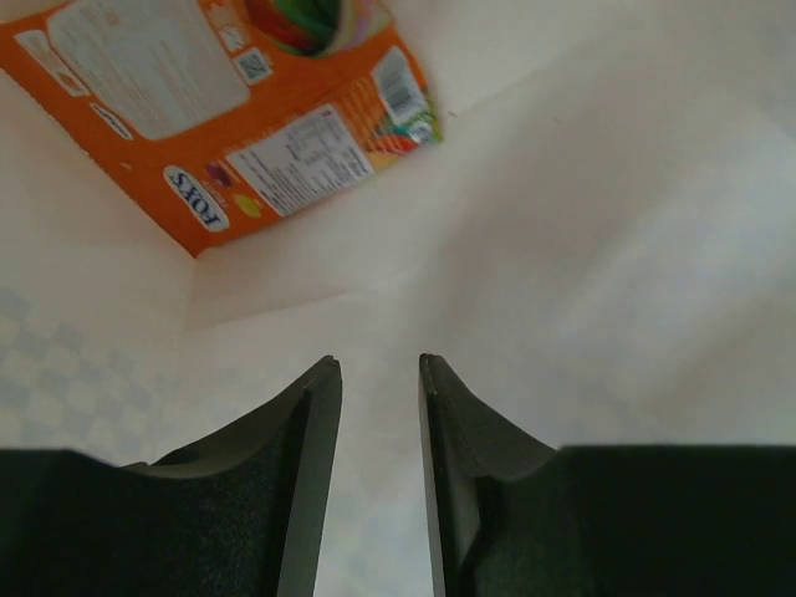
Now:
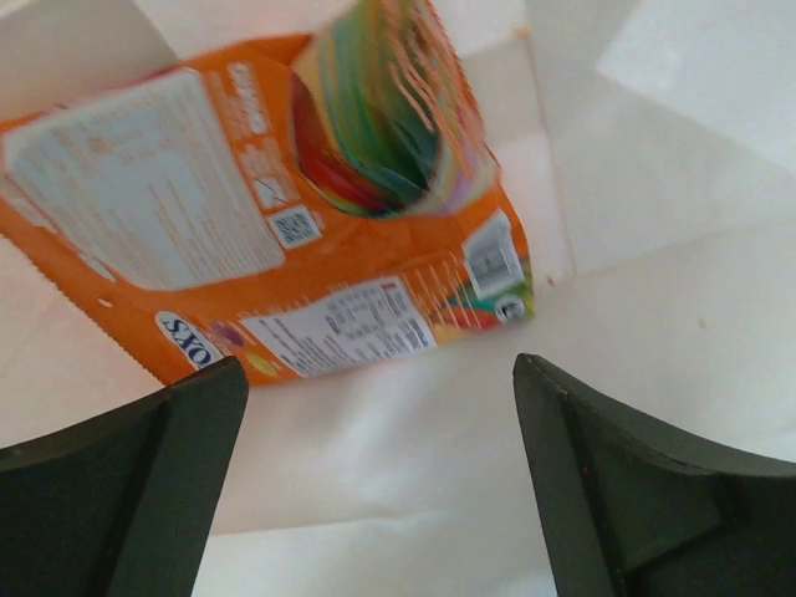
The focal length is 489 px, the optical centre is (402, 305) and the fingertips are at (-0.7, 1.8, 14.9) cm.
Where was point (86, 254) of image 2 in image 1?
[110, 114]
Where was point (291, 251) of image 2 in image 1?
[253, 87]
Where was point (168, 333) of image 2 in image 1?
[175, 187]
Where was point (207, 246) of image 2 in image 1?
[194, 90]
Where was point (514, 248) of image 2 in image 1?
[414, 79]
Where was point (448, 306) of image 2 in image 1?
[375, 135]
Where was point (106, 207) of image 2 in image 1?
[121, 66]
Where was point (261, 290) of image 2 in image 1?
[237, 124]
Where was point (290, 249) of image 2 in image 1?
[252, 85]
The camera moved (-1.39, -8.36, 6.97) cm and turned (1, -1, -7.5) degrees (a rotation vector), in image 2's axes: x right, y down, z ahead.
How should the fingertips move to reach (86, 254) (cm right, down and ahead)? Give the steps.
Match in image 1: (110, 114)
Lens distortion: small
With the camera's turn undone = (110, 114) rotated by (-1, 1, 7.5) degrees = (150, 90)
Parallax in y = 90 - 254 = -164 px
Pixels from centre = 90 - 305 = -215 px
Depth = (focal length × move down - pixels from centre × move ahead) / parallax = (489 × (-8.36) - (-215) × 6.97) / (-164) = (-4088.04 - (-1498.55)) / (-164) = -2589.49 / (-164) = 15.8 cm
Right of the camera = (x - centre x) × depth / focal length = (86 - 402) × 15.8 / 489 = -10.2 cm
Down from the camera = (y - centre y) × depth / focal length = (254 - 305) × 15.8 / 489 = -1.6 cm
Offset = (right, down, depth) - fingertips = (-10.2, -1.6, 15.8) - (-0.7, 1.8, 14.9) = (-9.5, -3.4, 0.9) cm
Would the fingertips close on that exact spot? no
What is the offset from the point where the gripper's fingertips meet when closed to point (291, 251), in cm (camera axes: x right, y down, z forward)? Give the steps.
Match in image 1: (253, 87)
Lens distortion: small
With the camera's turn undone = (253, 87) rotated by (-1, 1, 7.5) degrees = (292, 81)
Parallax in y = 81 - 251 = -170 px
Pixels from centre = 81 - 305 = -224 px
Depth = (focal length × move down - pixels from centre × move ahead) / parallax = (489 × (-8.36) - (-224) × 6.97) / (-170) = (-4088.04 - (-1561.28)) / (-170) = -2526.76 / (-170) = 14.9 cm
Right of the camera = (x - centre x) × depth / focal length = (291 - 402) × 14.9 / 489 = -3.4 cm
Down from the camera = (y - centre y) × depth / focal length = (251 - 305) × 14.9 / 489 = -1.6 cm
Offset = (right, down, depth) - fingertips = (-3.4, -1.6, 14.9) - (-0.7, 1.8, 14.9) = (-2.7, -3.4, 0.0) cm
Would the fingertips close on that exact spot? no
